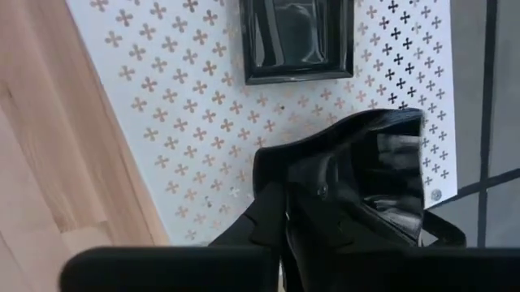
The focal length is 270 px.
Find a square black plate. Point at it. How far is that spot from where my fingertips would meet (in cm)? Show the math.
Where the fingertips would meet: at (286, 192), depth ≈ 10.9 cm
Square black plate: at (296, 31), depth ≈ 14.4 cm
Forward = object depth − fingertip depth = 14.4 − 10.9 = 3.5 cm
Right of the fingertips ≈ 0.9 cm
Down from the fingertips ≈ -8.2 cm
Total distance = √(forward² + right² + down²) = √(3.5² + 0.9² + (-8.2)²) = 9.0 cm
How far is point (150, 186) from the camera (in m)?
0.145
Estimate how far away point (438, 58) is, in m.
0.181
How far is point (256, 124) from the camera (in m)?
0.155
